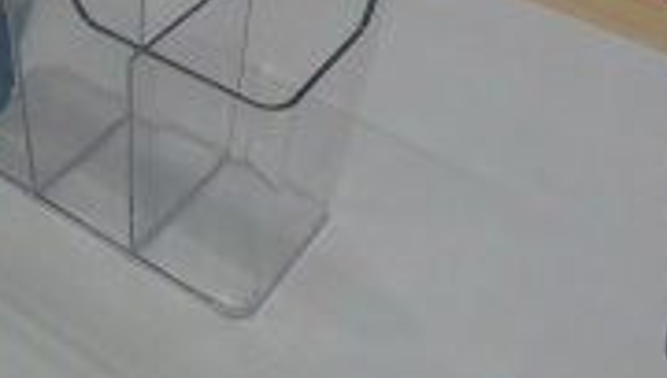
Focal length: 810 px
In this picture, how far from the camera is pixel (364, 161)? Answer in cm. Number only.

30.3

So which is further, pixel (591, 150) or pixel (587, 357)?

pixel (591, 150)

What depth would a depth sensor at the camera report for pixel (383, 350)? Answer in cm. Number only.

24.9

depth from camera for pixel (20, 109)
Answer in cm. Number only.

22.9

how far apart pixel (231, 205) and pixel (20, 109)
Answer in cm. Number only.

7.5

Depth estimate for pixel (231, 205), please. Answer in cm. Number only.

21.0

Measure how far pixel (105, 105) and pixel (587, 357) are from each other. Answer in cm. Number only.

16.3

